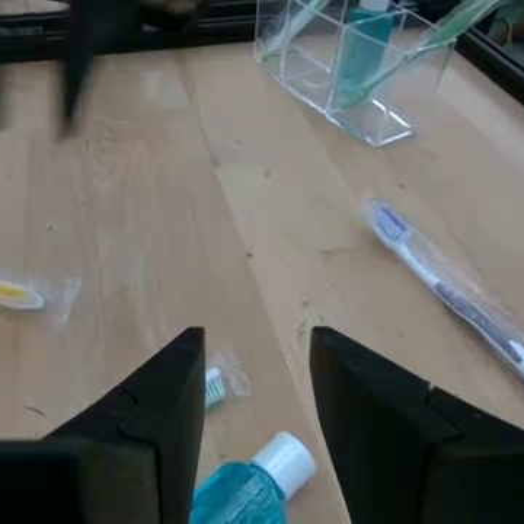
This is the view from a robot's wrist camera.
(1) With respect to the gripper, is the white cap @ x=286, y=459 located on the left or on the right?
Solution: right
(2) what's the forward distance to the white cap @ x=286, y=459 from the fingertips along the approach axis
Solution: 6.2cm
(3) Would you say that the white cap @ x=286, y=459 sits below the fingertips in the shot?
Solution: yes
